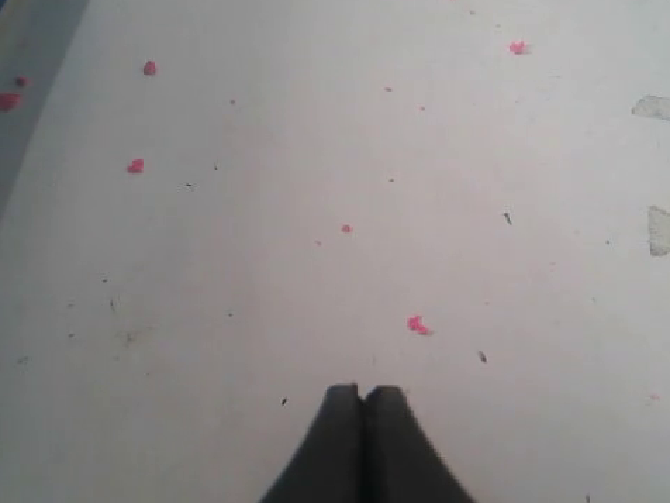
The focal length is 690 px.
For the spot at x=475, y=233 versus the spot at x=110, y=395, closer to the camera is the spot at x=110, y=395.
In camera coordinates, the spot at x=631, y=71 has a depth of 38.6cm.
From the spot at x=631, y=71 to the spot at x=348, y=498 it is 37.0cm.
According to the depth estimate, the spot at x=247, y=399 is 24.0cm from the camera.
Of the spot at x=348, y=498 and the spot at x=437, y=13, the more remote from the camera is the spot at x=437, y=13.
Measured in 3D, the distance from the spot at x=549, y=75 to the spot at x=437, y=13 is 8.0cm.
